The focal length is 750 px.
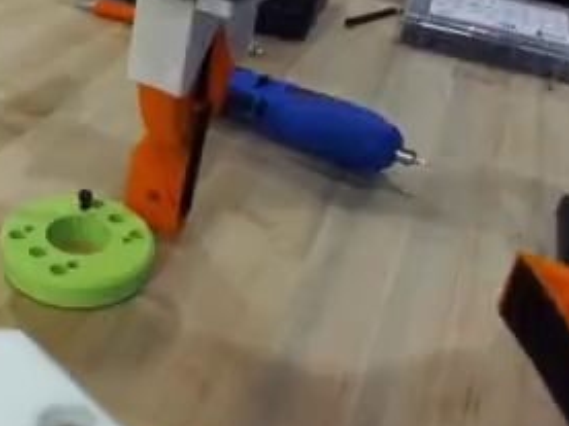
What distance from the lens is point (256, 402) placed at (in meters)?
0.372

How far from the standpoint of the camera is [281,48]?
30.58 inches

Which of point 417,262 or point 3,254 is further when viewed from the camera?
point 417,262

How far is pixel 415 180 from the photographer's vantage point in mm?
599

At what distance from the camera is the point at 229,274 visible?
0.451 metres

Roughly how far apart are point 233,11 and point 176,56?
1.57 inches

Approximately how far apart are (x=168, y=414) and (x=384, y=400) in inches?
4.48

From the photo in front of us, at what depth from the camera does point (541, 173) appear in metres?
0.651

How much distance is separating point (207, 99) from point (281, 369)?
0.154 meters

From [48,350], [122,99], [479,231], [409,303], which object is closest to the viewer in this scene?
[48,350]

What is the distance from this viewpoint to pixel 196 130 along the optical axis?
435mm

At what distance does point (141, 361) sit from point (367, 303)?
14.8 centimetres

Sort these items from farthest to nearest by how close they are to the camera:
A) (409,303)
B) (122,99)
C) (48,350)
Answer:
(122,99) > (409,303) > (48,350)

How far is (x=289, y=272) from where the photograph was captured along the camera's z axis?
1.530 feet

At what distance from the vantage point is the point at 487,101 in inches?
29.86

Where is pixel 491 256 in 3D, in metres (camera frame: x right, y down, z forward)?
(0.136, 0.029, 0.531)

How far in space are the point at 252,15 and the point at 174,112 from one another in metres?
0.069

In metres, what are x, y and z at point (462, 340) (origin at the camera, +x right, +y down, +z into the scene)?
(0.100, 0.073, 0.449)

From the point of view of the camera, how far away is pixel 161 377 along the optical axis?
1.216ft

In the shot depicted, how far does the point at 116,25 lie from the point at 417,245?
39.9 centimetres

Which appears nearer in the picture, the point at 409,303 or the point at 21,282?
the point at 21,282

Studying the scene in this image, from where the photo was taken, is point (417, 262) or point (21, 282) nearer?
point (21, 282)

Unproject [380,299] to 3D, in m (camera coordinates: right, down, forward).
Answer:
(0.056, 0.052, 0.465)
